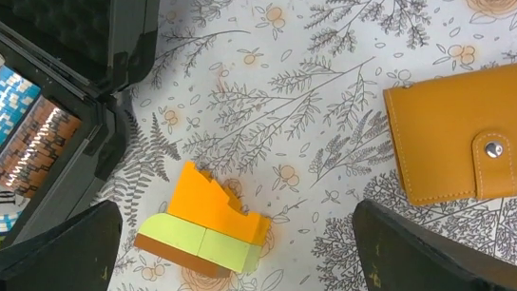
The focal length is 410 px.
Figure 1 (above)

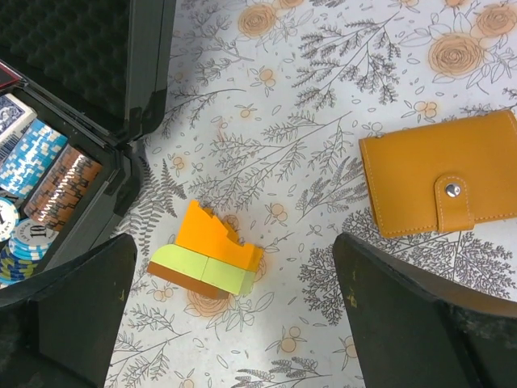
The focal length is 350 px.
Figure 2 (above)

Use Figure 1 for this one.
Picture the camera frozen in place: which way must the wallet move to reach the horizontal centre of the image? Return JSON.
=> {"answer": "left"}
